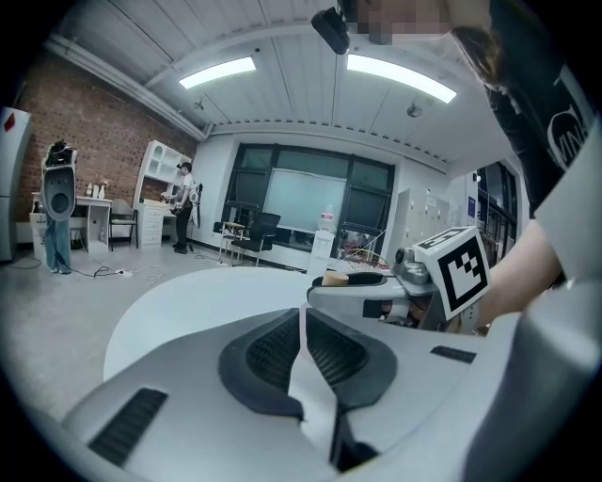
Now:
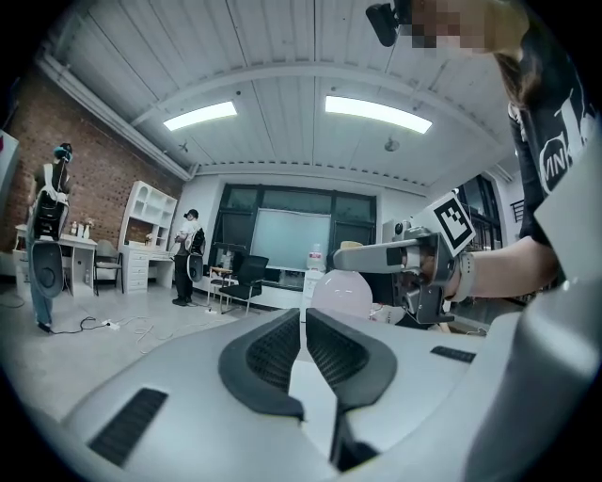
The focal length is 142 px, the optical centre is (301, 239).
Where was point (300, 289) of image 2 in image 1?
[309, 250]
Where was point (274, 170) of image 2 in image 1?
[291, 130]
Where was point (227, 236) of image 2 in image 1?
[240, 195]
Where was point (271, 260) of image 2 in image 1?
[282, 219]
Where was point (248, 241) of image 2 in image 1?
[261, 200]
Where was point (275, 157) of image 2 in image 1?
[292, 116]
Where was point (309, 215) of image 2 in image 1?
[325, 177]
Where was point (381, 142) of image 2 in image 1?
[404, 107]
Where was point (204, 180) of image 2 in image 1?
[219, 139]
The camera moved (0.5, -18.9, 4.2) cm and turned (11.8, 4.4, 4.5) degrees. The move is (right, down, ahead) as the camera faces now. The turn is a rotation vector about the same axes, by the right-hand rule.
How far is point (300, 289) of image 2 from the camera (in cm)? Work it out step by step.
Match in image 1: (309, 250)
Lens distortion: small
With the camera's turn undone = (309, 250) rotated by (-11.8, -4.4, -4.5) degrees = (300, 280)
Disparity in y = 280 - 289 = -9 px, too small to triangulate
Depth ≈ 271.9 cm
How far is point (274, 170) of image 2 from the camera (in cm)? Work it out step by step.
Match in image 1: (291, 130)
Lens distortion: too large to triangulate
Depth ≈ 270.3 cm
